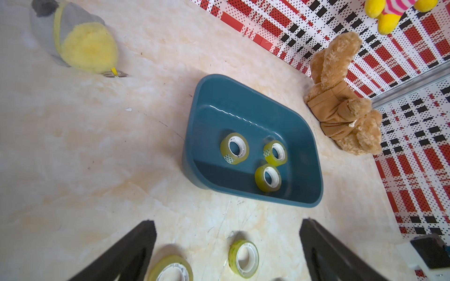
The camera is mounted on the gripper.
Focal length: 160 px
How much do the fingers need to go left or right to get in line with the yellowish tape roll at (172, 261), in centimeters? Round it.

6 centimeters to the left.

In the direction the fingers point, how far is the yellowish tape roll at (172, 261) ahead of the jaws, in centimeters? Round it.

4 centimeters.

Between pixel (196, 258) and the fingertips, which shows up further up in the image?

The fingertips.

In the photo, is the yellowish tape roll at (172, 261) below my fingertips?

Yes.

